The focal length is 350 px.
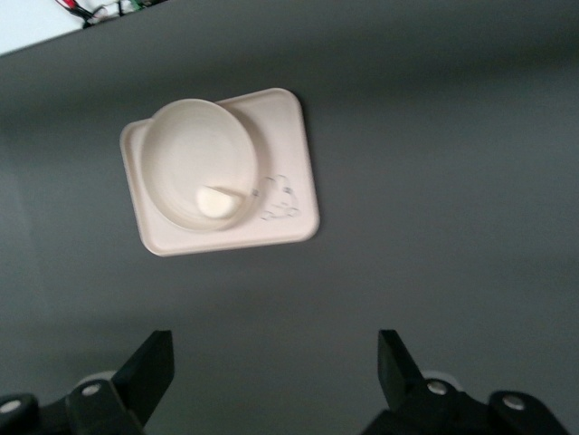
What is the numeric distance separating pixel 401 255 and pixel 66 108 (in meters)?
0.596

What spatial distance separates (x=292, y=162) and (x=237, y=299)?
0.238 metres

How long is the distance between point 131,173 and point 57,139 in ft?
0.523

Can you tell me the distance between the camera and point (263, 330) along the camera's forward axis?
0.564m

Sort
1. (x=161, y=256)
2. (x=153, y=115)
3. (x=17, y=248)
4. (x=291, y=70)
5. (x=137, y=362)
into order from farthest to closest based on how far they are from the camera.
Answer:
1. (x=17, y=248)
2. (x=161, y=256)
3. (x=153, y=115)
4. (x=291, y=70)
5. (x=137, y=362)

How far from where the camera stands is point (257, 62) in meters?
0.496

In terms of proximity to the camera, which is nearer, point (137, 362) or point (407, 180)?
point (137, 362)

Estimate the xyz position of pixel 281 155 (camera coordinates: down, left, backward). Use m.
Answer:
(-0.091, 0.014, -0.506)

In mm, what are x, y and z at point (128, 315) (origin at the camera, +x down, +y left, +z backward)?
(175, 295, -631)

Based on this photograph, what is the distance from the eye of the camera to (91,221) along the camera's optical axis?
0.616 meters

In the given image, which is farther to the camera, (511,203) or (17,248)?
(17,248)

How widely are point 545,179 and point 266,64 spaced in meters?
0.394

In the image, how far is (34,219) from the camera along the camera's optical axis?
649 mm

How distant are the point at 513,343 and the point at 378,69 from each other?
0.412 meters

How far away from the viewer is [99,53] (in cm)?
55.9

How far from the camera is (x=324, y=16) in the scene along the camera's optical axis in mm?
463

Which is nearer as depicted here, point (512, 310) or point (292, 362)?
point (512, 310)

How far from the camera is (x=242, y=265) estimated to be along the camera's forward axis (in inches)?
21.85

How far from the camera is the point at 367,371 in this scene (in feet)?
1.744

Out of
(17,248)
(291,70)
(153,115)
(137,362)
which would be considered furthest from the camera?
(17,248)

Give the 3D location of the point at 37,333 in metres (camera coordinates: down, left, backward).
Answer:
(0.229, 0.511, -0.697)

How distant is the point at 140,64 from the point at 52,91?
0.598ft

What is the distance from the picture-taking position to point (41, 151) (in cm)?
61.8
